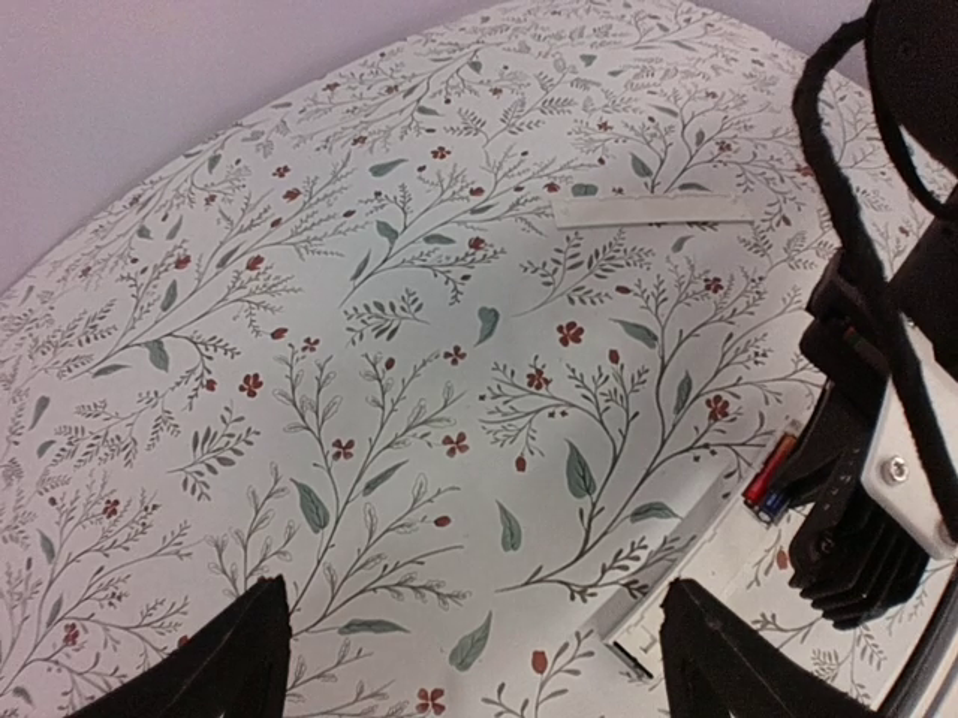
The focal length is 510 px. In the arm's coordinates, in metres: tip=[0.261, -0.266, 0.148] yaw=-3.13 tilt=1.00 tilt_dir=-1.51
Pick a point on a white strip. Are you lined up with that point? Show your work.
White strip: pixel (580, 213)
Spot straight below the gripper: (499, 622)
Offset right in the picture ~ 0.063 m
Offset up in the picture ~ 0.257 m
Picture right, in the arm's axes = (cos(yaw), sin(yaw)) = (cos(-3.13), sin(-3.13)) = (-1.000, -0.012)
Picture up, in the arm's axes = (-sin(yaw), cos(yaw)) = (0.012, -1.000)
Move = offset right * picture right + offset up * picture up = 0.063 * (-1.000, -0.012) + 0.257 * (0.012, -1.000) = (-0.060, -0.258) m
Goal = tip + move = (0.261, -0.266) + (-0.060, -0.258) = (0.201, -0.524) m
Length of the move = sqrt((-0.060)**2 + (-0.258)**2) = 0.265 m
Lined up (within 0.02 m)? 0.265 >= 0.02, so no
